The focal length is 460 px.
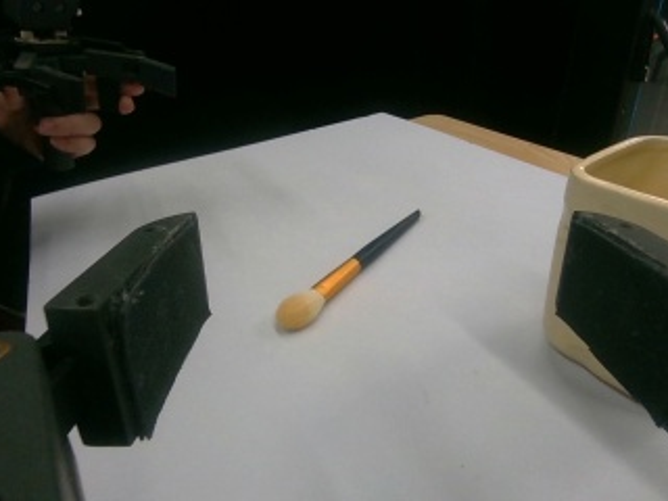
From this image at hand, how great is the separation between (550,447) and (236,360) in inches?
7.16

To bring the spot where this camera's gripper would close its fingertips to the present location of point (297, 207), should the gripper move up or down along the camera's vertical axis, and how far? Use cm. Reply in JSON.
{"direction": "up", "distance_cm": 5.0}

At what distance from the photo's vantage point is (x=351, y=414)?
241 millimetres

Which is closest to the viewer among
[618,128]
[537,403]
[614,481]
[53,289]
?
[614,481]

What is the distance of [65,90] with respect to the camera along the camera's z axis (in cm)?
31.9

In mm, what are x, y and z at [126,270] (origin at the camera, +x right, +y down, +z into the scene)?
(-34, 3, 76)

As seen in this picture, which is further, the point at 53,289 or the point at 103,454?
the point at 53,289

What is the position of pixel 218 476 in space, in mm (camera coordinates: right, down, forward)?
(-56, 109, 220)

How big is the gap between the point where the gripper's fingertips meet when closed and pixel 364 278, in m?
0.235

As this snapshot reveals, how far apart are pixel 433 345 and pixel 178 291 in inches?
8.51

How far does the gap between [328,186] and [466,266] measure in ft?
0.674

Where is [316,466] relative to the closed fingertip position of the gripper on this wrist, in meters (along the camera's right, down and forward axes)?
(-0.021, 0.097, 0.106)

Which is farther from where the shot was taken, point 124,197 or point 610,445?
point 124,197

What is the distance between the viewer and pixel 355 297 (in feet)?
1.079

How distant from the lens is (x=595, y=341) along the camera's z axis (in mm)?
82

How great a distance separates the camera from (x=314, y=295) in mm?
312

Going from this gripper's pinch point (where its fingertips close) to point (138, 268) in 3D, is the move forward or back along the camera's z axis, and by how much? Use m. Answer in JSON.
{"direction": "back", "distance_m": 0.035}

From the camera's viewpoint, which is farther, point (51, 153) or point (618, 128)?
point (618, 128)

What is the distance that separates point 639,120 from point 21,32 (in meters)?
1.681

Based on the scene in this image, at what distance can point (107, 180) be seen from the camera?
577 mm

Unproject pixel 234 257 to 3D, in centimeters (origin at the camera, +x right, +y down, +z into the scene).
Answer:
(-8.5, 0.6, 39.5)

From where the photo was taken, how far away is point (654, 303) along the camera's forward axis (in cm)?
6.7

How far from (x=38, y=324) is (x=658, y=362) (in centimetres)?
38.3

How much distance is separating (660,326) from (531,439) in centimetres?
17.7

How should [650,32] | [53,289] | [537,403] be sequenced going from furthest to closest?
[650,32] > [53,289] > [537,403]

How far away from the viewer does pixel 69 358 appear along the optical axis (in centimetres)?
6.8

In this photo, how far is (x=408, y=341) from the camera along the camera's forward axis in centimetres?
28.4
